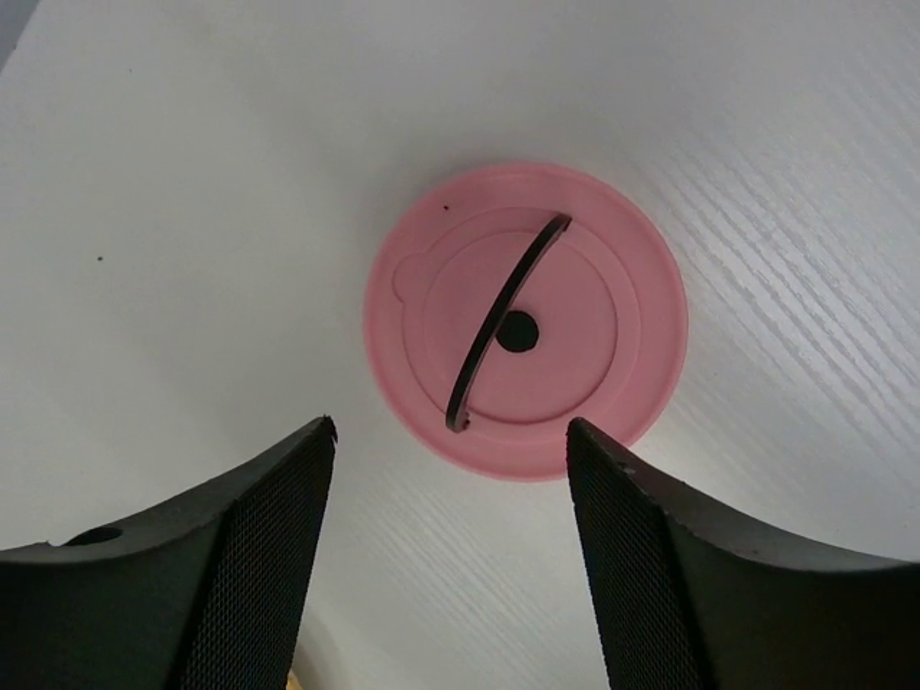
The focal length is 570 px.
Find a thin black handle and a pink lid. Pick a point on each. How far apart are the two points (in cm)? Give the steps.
Thin black handle: pixel (457, 420), depth ≈ 20.6 cm
Pink lid: pixel (590, 344), depth ≈ 21.6 cm
Offset in the image plane ≈ 5.8 cm
Depth offset = 21.6 − 20.6 = 1.0 cm
Distance = √(offset in the image plane² + depth offset²) = √(5.8² + 1.0²) = 5.9 cm
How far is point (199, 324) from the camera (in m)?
0.264
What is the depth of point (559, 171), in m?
0.201
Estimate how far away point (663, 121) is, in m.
0.204
